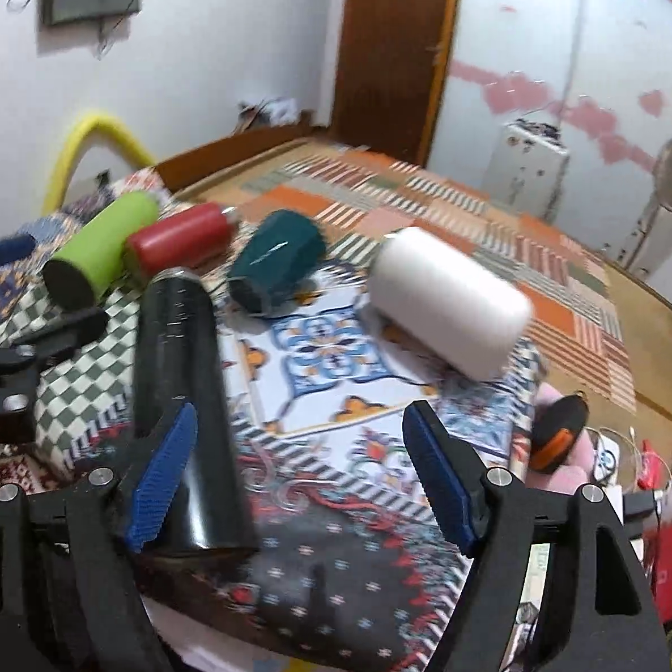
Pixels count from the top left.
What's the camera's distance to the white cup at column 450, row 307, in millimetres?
Approximately 246 mm.
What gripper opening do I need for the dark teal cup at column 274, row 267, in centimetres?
Looks like 6.0 cm.
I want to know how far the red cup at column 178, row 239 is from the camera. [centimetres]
It's 31.1 cm away.
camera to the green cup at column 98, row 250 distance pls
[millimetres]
Looks like 285 mm.
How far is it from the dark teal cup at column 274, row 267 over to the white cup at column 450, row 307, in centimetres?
Somewhere around 14.3 cm.
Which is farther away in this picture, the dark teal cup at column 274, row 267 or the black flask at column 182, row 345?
My answer is the dark teal cup.
